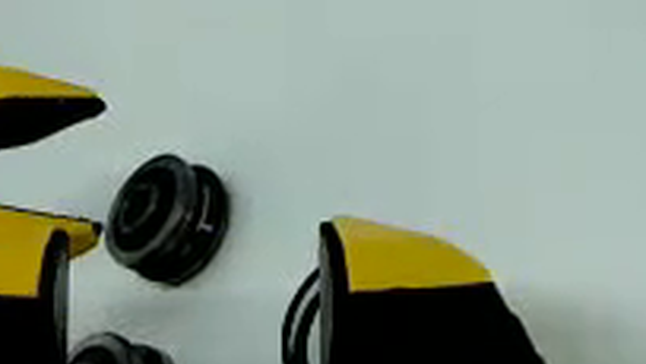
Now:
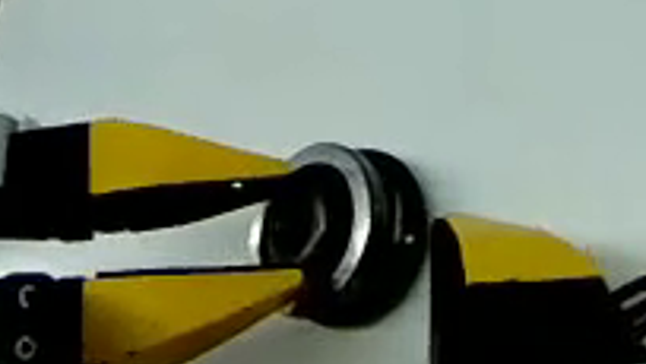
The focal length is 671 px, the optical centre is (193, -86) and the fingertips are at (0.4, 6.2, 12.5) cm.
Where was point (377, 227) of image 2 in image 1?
[188, 213]
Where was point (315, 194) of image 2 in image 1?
[154, 185]
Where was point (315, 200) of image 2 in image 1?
[153, 189]
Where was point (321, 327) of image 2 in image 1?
[145, 280]
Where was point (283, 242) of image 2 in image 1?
[127, 215]
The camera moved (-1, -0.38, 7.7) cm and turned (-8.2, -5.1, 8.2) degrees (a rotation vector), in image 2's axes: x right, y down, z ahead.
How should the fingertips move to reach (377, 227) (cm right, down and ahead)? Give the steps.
Match in image 1: (188, 213)
Lens distortion: significant, but it mostly cancels in the depth
With the camera's turn undone = (188, 213) rotated by (8.2, 5.1, -8.2) degrees = (281, 99)
Shift in y = 99 - 227 = -128 px
Pixels from centre = 99 - (-86) = 185 px
Depth = (focal length × move down - pixels from centre × move ahead) / shift = (671 × (-0.38) - 185 × 7.7) / (-128) = (-254.98 - 1424.5) / (-128) = -1679.48 / (-128) = 13.1 cm
Right of the camera ≈ 4.0 cm
Down from the camera ≈ 6.8 cm
Offset = (right, down, depth) - fingertips = (4.0, 6.8, 13.1) - (0.4, 6.2, 12.5) = (3.6, 0.6, 0.6) cm
Between the fingers? maybe
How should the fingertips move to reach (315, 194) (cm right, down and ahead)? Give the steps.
Match in image 1: (154, 185)
Lens distortion: significant, but it mostly cancels in the depth
With the camera's turn undone = (154, 185) rotated by (8.2, 5.1, -8.2) degrees = (245, 78)
Shift in y = 78 - 194 = -116 px
Pixels from centre = 78 - (-86) = 164 px
Depth = (focal length × move down - pixels from centre × move ahead) / shift = (671 × (-0.38) - 164 × 7.7) / (-116) = (-254.98 - 1262.8) / (-116) = -1517.78 / (-116) = 13.1 cm
Right of the camera ≈ 2.6 cm
Down from the camera ≈ 5.9 cm
Offset = (right, down, depth) - fingertips = (2.6, 5.9, 13.1) - (0.4, 6.2, 12.5) = (2.2, -0.3, 0.6) cm
Between the fingers? maybe
